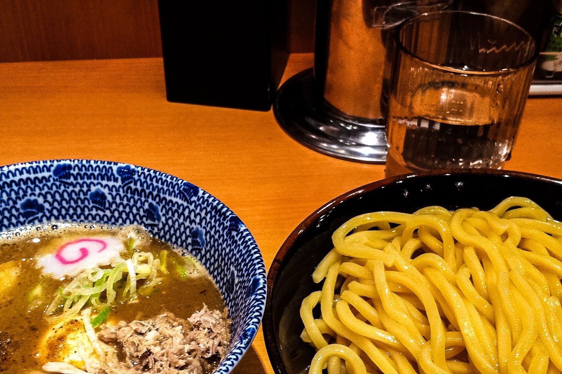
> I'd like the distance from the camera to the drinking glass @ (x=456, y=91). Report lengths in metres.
About 0.501 metres from the camera.
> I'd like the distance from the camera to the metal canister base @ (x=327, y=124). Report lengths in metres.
About 0.591 metres from the camera.
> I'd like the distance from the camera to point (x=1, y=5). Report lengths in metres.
About 0.628 metres from the camera.
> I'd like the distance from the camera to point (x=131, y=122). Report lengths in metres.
About 0.595 metres from the camera.
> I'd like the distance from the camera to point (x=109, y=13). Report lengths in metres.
About 0.643 metres from the camera.
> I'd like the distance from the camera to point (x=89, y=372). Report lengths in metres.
About 0.370 metres from the camera.
